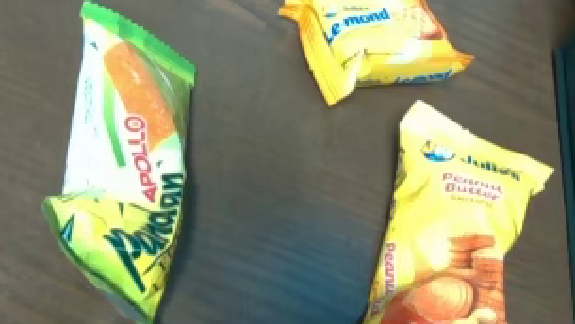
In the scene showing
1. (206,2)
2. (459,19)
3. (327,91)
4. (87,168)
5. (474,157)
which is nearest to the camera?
(87,168)

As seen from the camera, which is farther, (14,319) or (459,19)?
(459,19)

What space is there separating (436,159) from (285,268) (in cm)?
7.4

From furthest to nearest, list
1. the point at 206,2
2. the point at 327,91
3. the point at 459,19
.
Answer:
the point at 459,19 > the point at 206,2 > the point at 327,91

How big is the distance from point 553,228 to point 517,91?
8.2cm

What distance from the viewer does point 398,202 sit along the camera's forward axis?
0.816 ft

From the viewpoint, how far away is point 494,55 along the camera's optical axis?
343 millimetres

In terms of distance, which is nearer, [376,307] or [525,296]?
[376,307]

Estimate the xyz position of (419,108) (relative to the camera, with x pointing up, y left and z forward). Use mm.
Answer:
(23, -55, 265)

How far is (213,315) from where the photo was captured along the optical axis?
0.214 meters

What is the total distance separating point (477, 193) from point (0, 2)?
22.1 centimetres

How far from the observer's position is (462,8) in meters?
0.360

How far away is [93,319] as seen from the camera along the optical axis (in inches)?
7.93

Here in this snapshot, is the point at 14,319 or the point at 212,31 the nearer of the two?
the point at 14,319

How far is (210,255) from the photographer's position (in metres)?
0.227

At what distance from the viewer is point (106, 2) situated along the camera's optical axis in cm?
28.6

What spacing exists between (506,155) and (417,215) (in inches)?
2.01

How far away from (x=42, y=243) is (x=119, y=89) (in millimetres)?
62

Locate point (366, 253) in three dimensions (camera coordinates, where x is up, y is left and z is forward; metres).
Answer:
(-0.036, -0.030, 0.247)

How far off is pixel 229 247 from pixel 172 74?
0.075 meters

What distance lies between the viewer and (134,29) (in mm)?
248

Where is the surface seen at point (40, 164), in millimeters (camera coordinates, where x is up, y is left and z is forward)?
(-1, 95, 227)

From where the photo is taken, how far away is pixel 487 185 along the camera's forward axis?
0.789 ft
